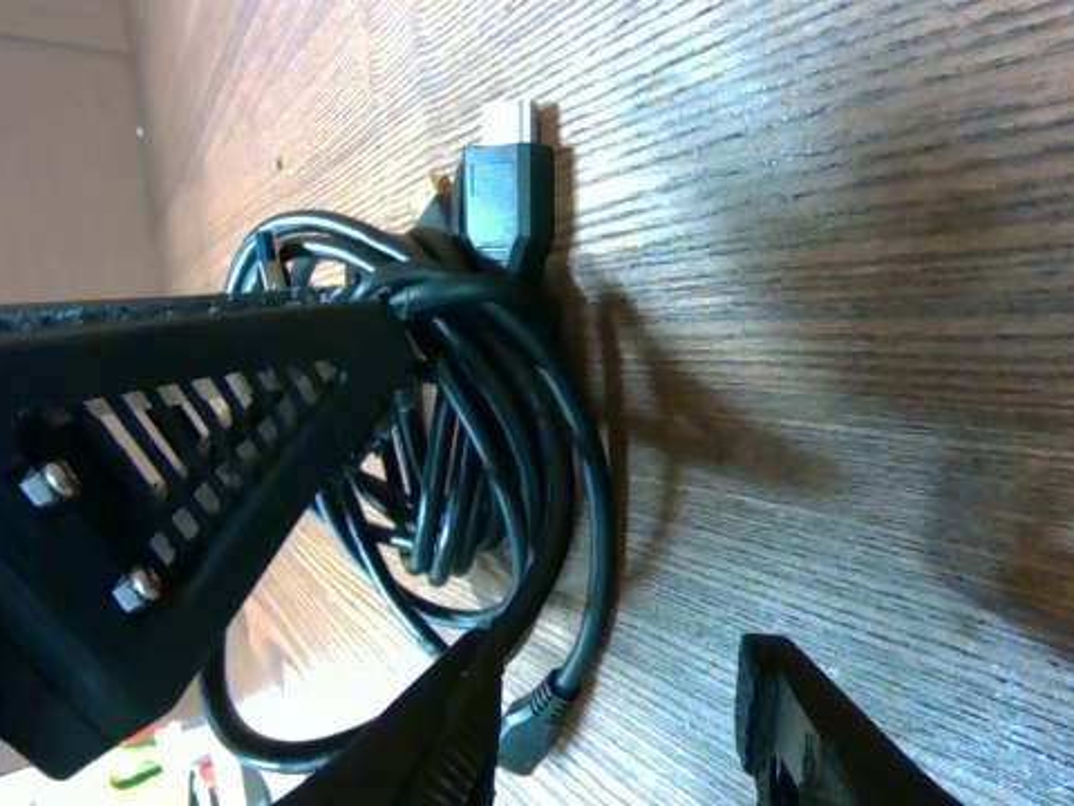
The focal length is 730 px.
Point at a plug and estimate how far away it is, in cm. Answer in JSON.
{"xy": [506, 171], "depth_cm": 15.8}
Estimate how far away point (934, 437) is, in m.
0.10
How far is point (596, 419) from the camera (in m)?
0.16
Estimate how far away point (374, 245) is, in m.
0.17
